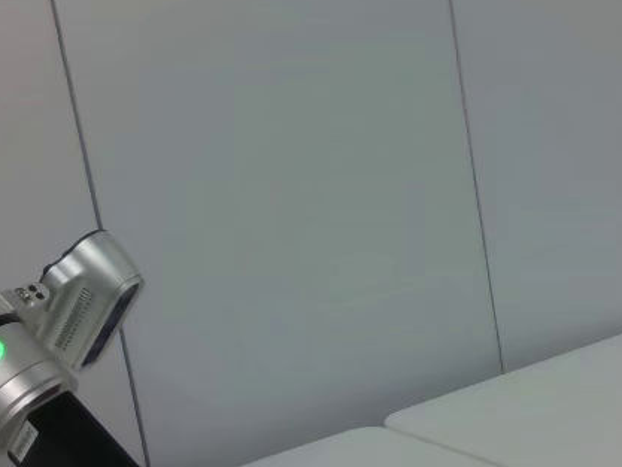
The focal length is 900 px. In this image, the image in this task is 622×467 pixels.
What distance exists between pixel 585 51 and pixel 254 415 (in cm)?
53.4

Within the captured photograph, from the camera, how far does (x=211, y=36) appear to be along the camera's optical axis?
833mm

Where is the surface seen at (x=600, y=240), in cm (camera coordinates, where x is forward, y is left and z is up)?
(102.3, -33.0, -0.9)

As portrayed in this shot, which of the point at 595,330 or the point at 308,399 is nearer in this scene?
the point at 308,399

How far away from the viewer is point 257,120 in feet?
2.801

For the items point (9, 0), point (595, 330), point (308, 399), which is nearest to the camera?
point (9, 0)

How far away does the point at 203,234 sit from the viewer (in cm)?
84.0

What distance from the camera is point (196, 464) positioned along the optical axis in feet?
2.782

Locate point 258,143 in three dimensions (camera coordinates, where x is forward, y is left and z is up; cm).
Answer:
(85.6, 4.9, 8.4)

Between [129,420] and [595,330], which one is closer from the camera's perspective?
[129,420]

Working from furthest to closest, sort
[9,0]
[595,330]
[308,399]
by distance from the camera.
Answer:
[595,330]
[308,399]
[9,0]

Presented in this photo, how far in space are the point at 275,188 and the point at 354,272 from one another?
0.119 m

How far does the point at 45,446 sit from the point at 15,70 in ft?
1.367

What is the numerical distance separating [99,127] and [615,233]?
23.19 inches

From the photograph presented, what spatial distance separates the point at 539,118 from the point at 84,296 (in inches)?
24.68

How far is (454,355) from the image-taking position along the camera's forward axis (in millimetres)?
957

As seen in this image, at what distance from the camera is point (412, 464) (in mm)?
723

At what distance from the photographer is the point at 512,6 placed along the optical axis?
3.141ft

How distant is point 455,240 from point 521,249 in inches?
3.34

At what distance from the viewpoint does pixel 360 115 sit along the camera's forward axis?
0.895 metres

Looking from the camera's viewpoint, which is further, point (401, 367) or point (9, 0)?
point (401, 367)

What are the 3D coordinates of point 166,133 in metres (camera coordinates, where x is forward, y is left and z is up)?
(0.821, 0.130, 0.090)

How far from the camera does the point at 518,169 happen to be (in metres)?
0.973
